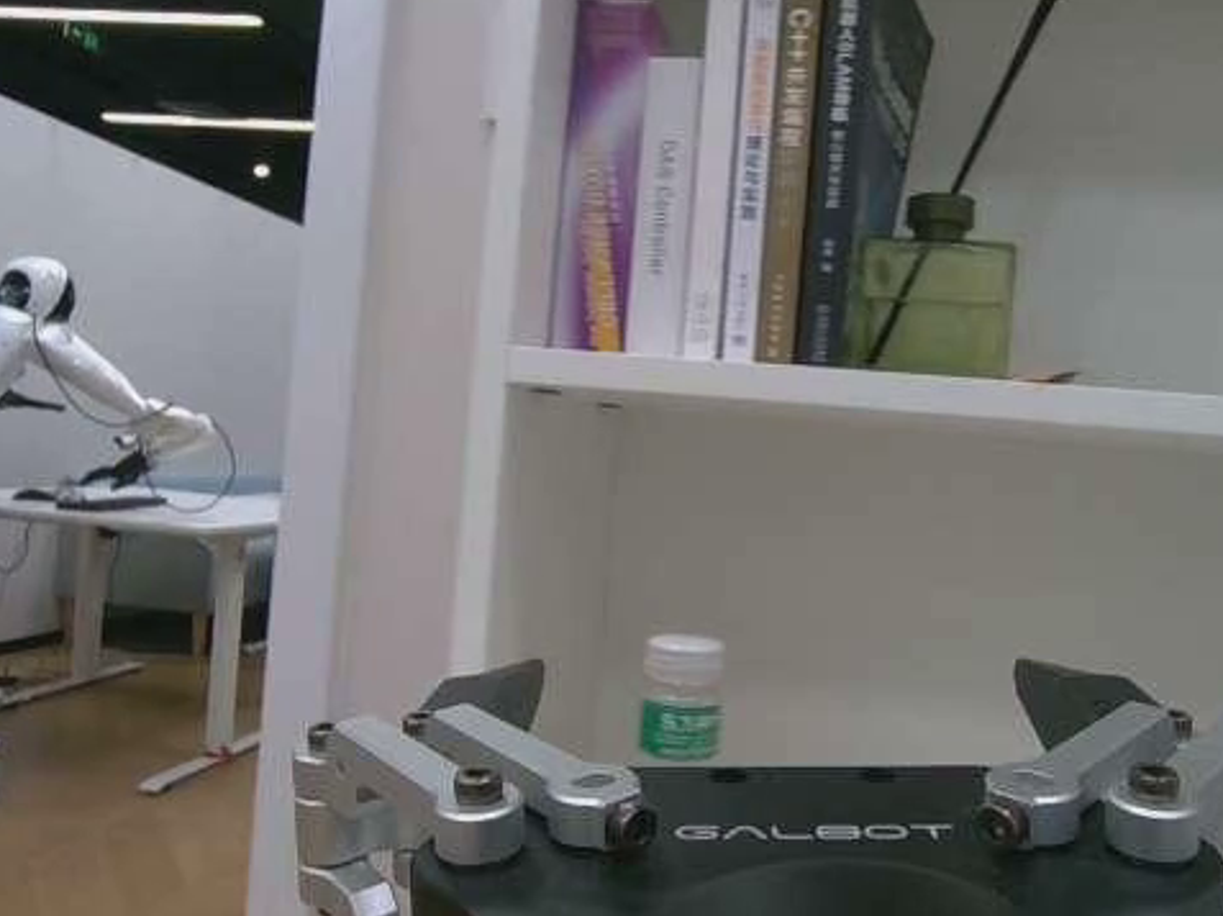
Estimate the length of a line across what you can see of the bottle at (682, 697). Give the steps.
Physical size ~ 3.7 cm
Edge pixels: (645, 696), (720, 699)
Size in the image = sqrt((720 - 645)**2 + (699 - 696)**2) = 75 px
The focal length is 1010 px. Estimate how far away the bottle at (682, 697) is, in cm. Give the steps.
Depth = focal length * physical size / size in the image = 1010 * 3.7 / 75 = 49.8 cm
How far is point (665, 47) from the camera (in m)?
0.57
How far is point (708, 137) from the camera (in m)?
0.54
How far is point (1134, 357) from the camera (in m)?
0.69
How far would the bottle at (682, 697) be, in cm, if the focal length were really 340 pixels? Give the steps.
Depth = focal length * physical size / size in the image = 340 * 3.7 / 75 = 16.8 cm
